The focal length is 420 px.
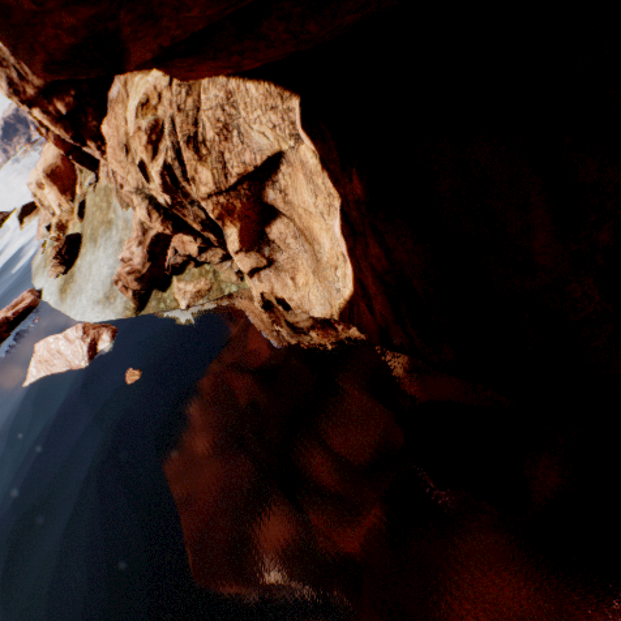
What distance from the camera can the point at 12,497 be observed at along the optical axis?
888 centimetres

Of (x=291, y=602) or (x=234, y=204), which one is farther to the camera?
(x=234, y=204)

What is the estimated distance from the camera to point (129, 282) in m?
9.99

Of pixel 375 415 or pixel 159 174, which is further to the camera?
pixel 159 174

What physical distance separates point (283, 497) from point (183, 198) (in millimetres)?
4854

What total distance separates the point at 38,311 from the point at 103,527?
12755 mm

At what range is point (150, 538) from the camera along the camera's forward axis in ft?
20.3

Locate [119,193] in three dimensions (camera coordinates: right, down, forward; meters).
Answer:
(-5.55, -3.38, 11.57)

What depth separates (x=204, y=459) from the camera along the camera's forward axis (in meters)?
6.53

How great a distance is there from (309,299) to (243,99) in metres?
3.23

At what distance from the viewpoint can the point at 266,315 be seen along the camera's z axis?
7.85m

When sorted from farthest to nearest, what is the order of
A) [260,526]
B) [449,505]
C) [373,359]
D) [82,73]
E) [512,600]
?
[373,359] > [260,526] > [449,505] > [512,600] > [82,73]

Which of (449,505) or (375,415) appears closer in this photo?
(449,505)

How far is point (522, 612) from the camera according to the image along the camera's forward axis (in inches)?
144

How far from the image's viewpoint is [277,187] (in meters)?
6.46

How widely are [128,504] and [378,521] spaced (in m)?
4.49

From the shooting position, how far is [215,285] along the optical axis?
926 centimetres

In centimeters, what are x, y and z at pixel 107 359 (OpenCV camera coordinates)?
(-525, 125, 1039)

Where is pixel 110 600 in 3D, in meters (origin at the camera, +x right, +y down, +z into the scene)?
(-2.90, 4.16, 5.89)

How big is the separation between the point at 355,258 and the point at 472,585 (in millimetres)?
3725

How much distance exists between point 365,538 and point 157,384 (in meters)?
5.49

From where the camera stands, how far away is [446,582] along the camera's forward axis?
4.03 m

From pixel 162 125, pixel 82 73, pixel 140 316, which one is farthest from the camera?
pixel 140 316
